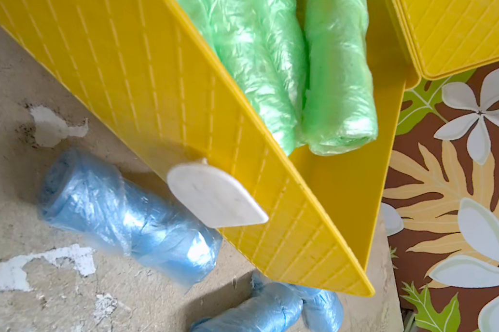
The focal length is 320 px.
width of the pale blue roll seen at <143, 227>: 35 mm
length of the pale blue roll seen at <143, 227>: 104 mm
